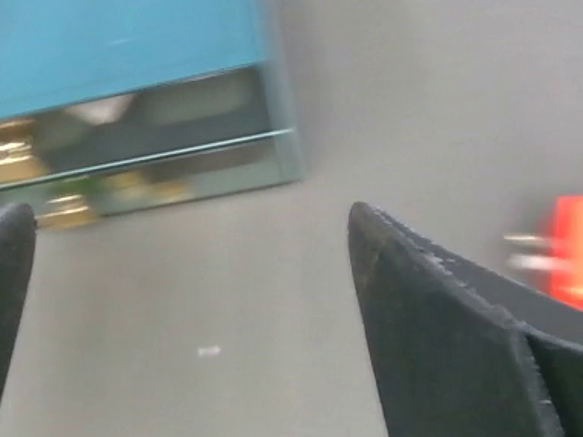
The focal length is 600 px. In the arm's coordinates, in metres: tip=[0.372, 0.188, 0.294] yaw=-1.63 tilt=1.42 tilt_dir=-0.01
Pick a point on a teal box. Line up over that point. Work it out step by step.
Teal box: at (38, 26)
Where the gripper would land: (315, 384)
Error right in the picture: about -0.132 m
Error up in the picture: about 0.185 m
Picture right, in the arm's axes = (cos(yaw), sin(yaw)) = (cos(-1.63), sin(-1.63)) = (-0.059, -0.998)
Picture up, in the arm's axes = (-sin(yaw), cos(yaw)) = (0.998, -0.059)
Move = error right * picture right + error up * picture up = -0.132 * (-0.059, -0.998) + 0.185 * (0.998, -0.059) = (0.192, 0.121) m
Goal = tip + move = (0.372, 0.188) + (0.192, 0.121) = (0.564, 0.309) m
Distance to move = sqrt(0.192^2 + 0.121^2) = 0.227 m
Already lined up (within 0.02 m)? 0.227 >= 0.02, so no
